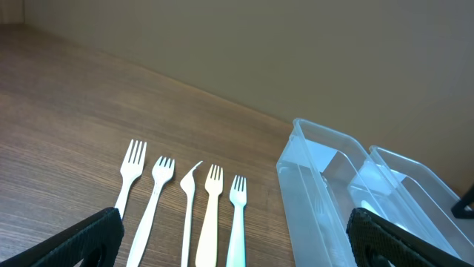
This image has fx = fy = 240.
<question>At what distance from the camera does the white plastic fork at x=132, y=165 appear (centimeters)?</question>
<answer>32.3 cm</answer>
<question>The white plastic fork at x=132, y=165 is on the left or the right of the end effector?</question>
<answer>left</answer>
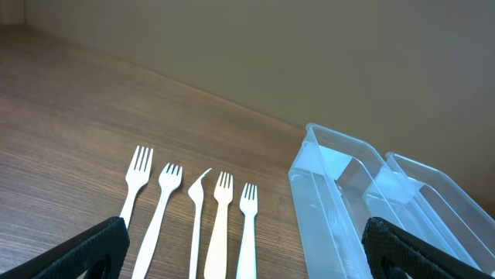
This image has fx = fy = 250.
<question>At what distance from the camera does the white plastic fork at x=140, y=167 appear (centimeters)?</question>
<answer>33.4 cm</answer>
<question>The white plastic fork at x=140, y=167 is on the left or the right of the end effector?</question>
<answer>left</answer>
